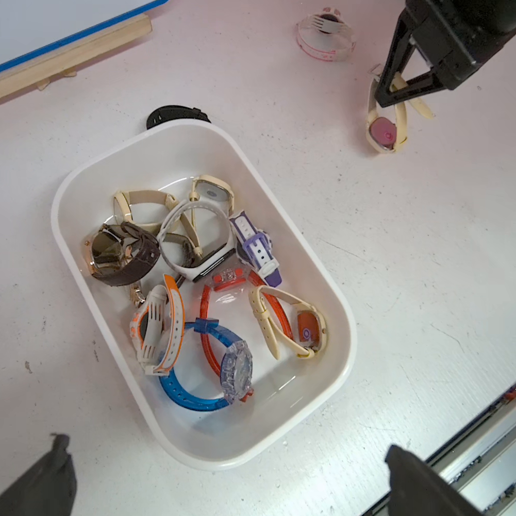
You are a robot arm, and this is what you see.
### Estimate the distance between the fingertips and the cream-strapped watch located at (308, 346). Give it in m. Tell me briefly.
Something like 0.213 m.

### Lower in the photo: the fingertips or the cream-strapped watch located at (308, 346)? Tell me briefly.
The fingertips are lower in the photo.

